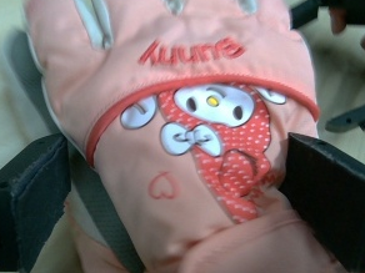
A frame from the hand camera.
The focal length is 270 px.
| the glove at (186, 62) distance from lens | 9 centimeters |
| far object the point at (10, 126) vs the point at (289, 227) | The point at (10, 126) |
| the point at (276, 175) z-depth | 9 centimeters |
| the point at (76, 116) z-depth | 9 centimeters |
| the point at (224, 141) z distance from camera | 9 centimeters |
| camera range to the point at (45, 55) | 9 centimeters |
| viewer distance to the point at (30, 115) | 13 centimeters |
